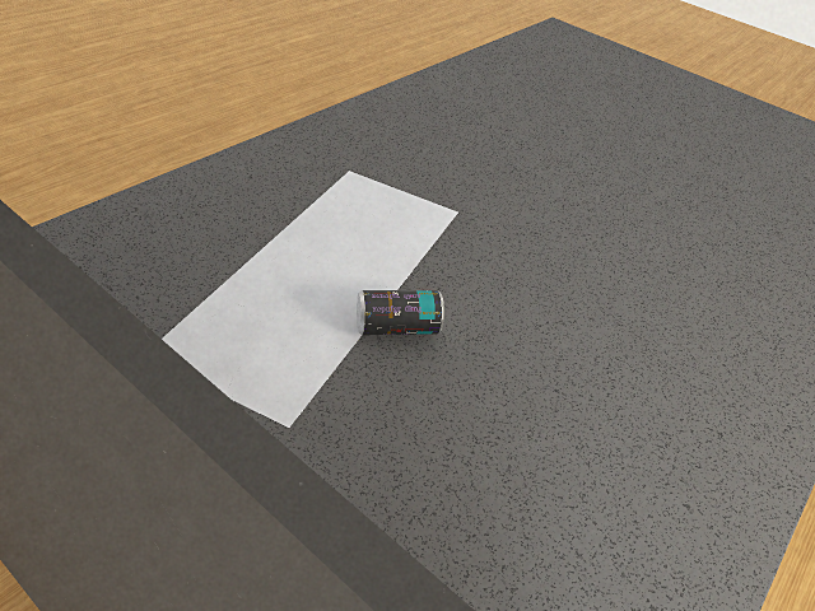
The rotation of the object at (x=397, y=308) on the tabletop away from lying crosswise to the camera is 8 degrees.
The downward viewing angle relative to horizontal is 43 degrees.
